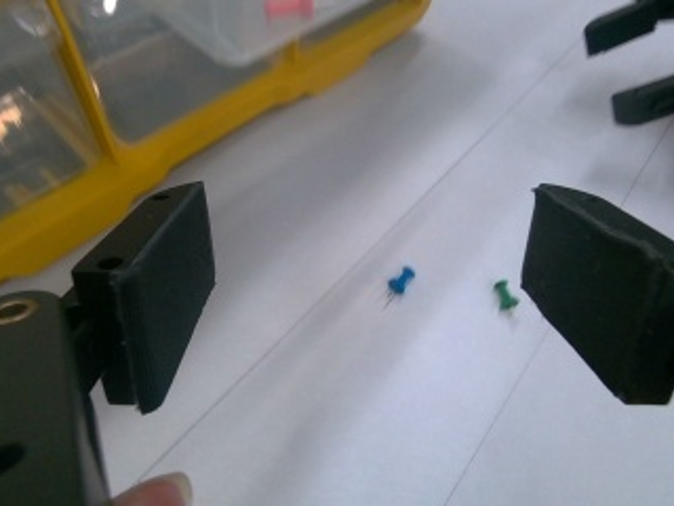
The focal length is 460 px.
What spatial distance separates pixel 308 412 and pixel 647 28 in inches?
12.81

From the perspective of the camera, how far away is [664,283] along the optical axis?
73 millimetres

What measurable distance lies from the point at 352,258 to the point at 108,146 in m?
0.12

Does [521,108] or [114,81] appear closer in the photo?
[114,81]

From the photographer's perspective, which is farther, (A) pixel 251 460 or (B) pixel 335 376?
(B) pixel 335 376

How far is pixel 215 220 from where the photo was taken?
0.24 m

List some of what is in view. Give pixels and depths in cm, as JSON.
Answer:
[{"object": "green pin", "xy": [502, 296], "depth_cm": 22.6}, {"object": "blue pin", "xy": [399, 281], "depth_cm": 22.3}]

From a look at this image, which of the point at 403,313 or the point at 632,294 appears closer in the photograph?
the point at 632,294

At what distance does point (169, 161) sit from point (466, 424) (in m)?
0.19

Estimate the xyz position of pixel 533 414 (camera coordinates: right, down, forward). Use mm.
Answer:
(86, 71, 199)

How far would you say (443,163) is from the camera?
27.9 cm

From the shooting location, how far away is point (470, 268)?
0.24 meters

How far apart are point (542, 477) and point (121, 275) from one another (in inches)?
7.26

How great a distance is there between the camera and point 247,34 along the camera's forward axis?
116 mm

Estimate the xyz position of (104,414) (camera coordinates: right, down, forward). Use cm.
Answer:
(-9.1, 6.3, 17.9)

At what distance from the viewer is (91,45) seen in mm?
169

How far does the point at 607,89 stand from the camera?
0.35 meters

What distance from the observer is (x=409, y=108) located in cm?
30.4
